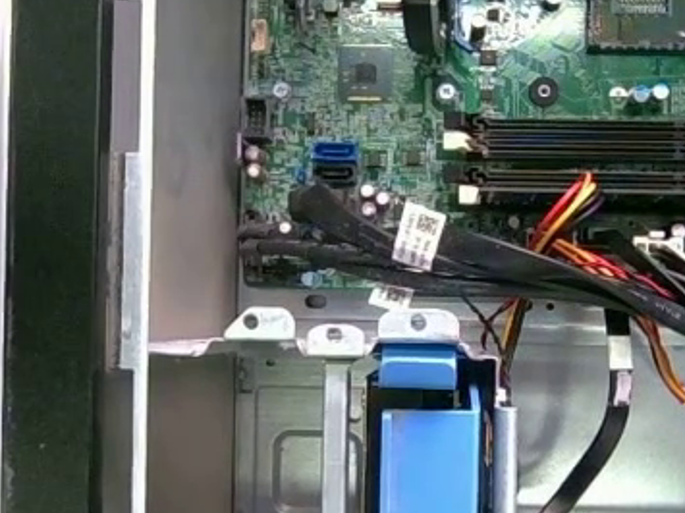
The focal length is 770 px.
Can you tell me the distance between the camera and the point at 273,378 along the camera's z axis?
0.320 m

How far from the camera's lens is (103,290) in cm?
15.9

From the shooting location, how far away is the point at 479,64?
309 millimetres

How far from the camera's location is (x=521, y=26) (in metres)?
0.308

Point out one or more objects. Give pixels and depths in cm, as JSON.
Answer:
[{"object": "disk", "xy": [431, 458], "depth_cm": 16.0}, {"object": "circuit board", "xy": [575, 24], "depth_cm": 30.5}]

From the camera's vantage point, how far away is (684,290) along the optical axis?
0.238 meters

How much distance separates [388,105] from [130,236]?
0.171 metres

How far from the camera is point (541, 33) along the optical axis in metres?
0.307

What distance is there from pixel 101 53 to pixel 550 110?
0.638 feet

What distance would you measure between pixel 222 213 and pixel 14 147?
135 mm

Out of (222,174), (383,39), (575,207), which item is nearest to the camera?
(575,207)

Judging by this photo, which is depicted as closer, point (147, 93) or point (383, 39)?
point (147, 93)

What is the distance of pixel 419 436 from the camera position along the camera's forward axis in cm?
16.1

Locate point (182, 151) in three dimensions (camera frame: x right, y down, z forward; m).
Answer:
(-0.050, -0.033, 0.251)

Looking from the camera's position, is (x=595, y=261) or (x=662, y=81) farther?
(x=662, y=81)

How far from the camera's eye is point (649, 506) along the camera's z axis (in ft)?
0.987

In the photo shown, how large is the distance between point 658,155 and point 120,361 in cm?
22.0

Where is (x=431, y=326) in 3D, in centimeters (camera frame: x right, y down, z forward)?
(1.9, 1.5, 16.2)
